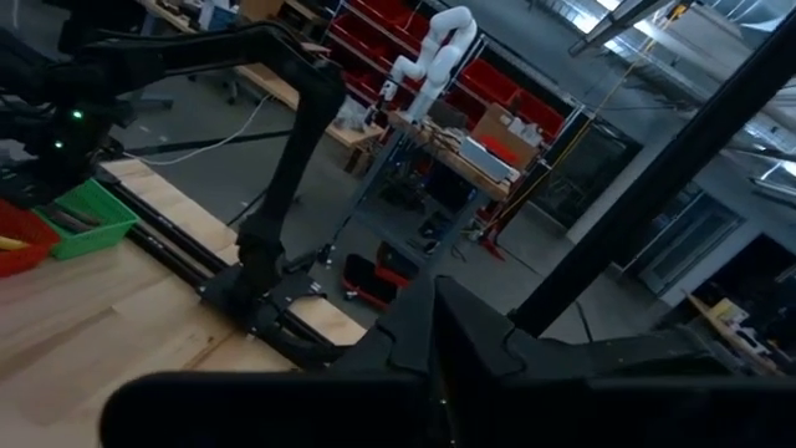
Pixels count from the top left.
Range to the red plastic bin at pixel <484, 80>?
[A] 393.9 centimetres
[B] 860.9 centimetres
[A]
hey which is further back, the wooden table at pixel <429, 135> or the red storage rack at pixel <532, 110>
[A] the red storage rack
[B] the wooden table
[A]
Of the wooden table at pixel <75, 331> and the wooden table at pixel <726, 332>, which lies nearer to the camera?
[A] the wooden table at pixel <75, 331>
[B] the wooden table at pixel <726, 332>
[A]
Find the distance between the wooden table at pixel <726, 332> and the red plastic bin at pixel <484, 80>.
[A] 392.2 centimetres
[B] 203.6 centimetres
[A]
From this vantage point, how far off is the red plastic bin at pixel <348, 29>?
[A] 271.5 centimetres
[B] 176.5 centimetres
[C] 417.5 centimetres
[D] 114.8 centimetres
[C]
